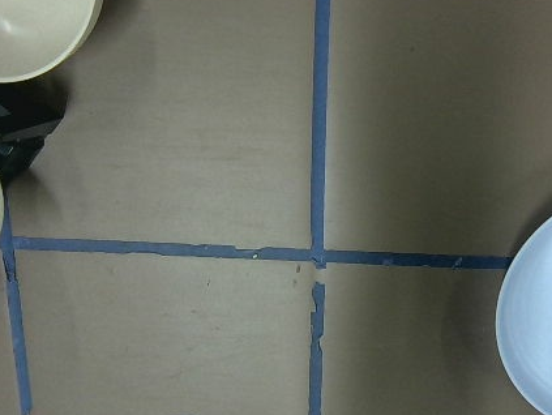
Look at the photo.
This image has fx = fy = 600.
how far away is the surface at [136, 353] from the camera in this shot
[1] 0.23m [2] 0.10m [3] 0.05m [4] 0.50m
[4] 0.50m
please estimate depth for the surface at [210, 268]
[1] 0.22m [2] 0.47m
[2] 0.47m
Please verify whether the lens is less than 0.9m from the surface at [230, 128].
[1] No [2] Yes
[2] Yes
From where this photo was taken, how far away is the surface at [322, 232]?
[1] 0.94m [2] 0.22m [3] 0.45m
[3] 0.45m
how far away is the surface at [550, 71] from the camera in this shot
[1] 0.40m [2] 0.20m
[1] 0.40m
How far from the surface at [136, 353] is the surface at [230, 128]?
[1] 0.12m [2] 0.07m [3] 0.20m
[3] 0.20m
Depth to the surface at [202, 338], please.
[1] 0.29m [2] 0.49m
[2] 0.49m
